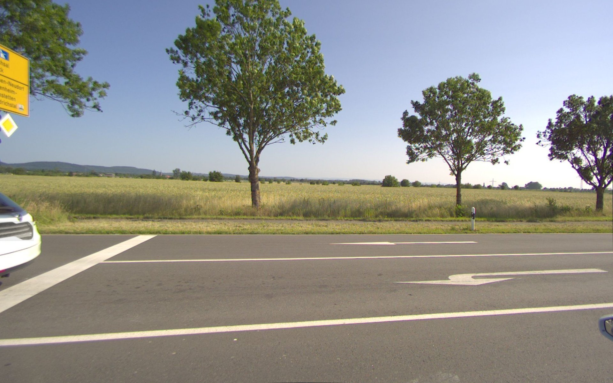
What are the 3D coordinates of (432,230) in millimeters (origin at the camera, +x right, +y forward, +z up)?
(4941, 12581, -1405)

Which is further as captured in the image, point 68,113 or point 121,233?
point 68,113

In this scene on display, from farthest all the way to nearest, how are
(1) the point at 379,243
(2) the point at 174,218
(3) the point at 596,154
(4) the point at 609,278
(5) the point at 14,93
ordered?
(3) the point at 596,154
(2) the point at 174,218
(5) the point at 14,93
(1) the point at 379,243
(4) the point at 609,278

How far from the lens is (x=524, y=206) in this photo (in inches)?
1005

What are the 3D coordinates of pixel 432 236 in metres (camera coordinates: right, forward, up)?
(4.16, 10.61, -1.39)

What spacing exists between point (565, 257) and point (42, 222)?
10.0m

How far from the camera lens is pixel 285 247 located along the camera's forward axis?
305 inches

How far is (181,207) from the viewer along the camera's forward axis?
18407 millimetres

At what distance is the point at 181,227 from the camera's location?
10.9m

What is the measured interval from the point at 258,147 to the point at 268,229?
9.90 meters

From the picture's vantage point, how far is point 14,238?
345 cm

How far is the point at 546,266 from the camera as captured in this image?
252 inches

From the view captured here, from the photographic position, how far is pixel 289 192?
88.9ft

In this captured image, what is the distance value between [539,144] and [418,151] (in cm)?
1098

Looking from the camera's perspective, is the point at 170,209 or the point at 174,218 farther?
the point at 170,209

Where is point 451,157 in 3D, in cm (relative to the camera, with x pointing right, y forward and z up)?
(1101, 2423, 268)

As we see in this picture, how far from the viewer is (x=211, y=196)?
2378 centimetres

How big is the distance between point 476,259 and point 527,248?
8.86ft

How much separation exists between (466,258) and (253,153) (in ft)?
47.9

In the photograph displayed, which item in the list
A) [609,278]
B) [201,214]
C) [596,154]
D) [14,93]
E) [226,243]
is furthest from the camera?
[596,154]

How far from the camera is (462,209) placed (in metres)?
22.6

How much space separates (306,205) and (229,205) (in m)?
5.05

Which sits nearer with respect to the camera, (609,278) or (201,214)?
(609,278)
